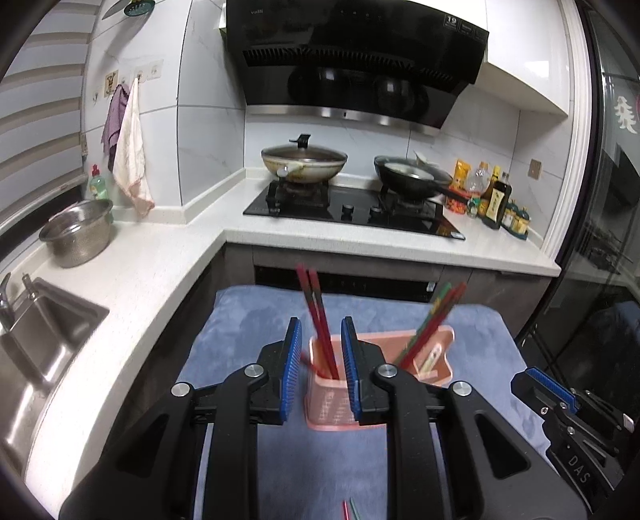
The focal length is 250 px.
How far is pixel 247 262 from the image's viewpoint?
0.726 metres

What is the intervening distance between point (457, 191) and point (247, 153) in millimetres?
1022

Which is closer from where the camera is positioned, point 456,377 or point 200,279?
point 456,377

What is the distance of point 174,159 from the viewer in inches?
21.99

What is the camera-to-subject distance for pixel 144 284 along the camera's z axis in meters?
0.417

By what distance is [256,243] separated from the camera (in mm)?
675

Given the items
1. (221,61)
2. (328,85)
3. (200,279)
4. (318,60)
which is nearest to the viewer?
(200,279)

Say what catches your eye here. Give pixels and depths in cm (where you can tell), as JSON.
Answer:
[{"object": "white L-shaped counter", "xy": [168, 248], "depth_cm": 54.0}, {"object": "pale utensil", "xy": [430, 358], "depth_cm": 30.4}, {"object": "steel colander", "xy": [76, 232]}, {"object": "sink", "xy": [44, 320]}, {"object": "blue mat", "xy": [248, 320], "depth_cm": 45.7}, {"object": "pink utensil holder", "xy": [340, 404], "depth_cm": 24.4}]

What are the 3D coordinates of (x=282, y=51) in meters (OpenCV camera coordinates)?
(-0.139, -0.751, 0.645)

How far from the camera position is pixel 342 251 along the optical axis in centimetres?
67.9

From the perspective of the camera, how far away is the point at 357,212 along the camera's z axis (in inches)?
32.71

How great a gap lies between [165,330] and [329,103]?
3.267 feet

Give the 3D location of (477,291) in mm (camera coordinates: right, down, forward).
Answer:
(566, 113, 756)

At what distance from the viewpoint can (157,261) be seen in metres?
0.487

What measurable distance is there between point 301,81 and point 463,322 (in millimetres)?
1002

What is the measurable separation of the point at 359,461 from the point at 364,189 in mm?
1060

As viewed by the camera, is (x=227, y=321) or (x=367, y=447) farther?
(x=227, y=321)

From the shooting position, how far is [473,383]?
1.156 ft
